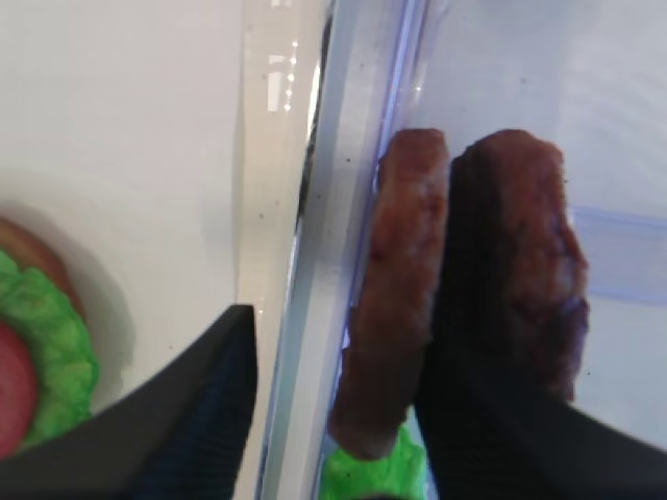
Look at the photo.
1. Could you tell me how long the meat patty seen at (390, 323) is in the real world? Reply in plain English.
Based on the photo, the length of the meat patty seen at (390, 323) is estimated at 7.8 centimetres.
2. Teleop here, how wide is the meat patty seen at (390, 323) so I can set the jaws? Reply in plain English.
The estimated width of the meat patty seen at (390, 323) is 1.5 centimetres.
